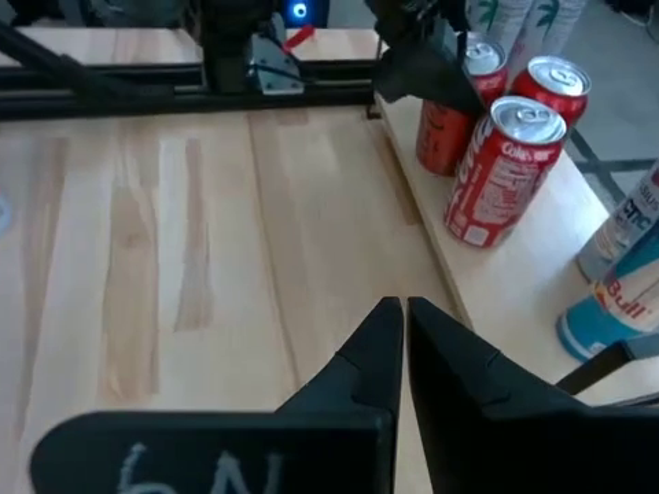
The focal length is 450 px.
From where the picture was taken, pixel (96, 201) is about 45.3 cm away.
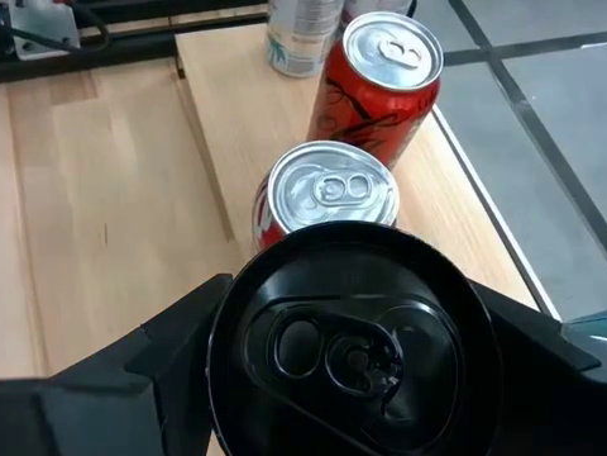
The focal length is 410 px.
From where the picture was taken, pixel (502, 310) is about 8.0 cm away.
